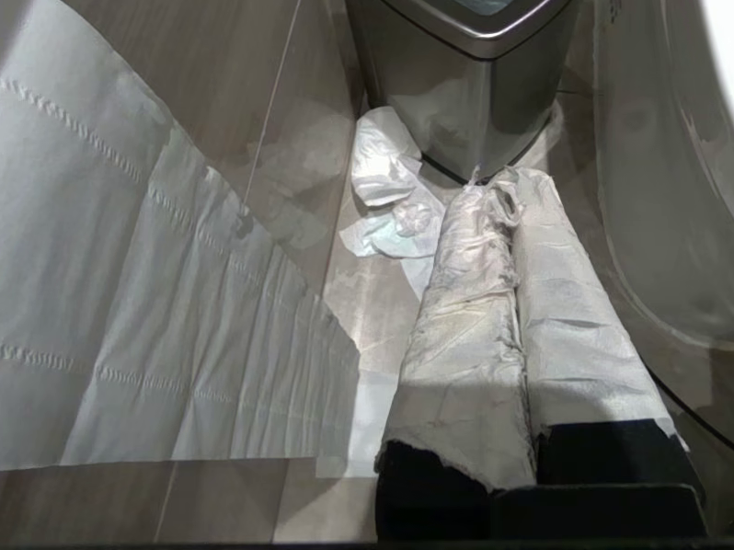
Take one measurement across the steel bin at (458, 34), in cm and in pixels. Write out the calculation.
True span ~ 22.2 cm
Edges: (352, 34), (571, 34)
Apparent span = 571 - 352 = 219 px
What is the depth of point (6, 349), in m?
0.125
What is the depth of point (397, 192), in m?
0.723
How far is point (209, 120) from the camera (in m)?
0.389
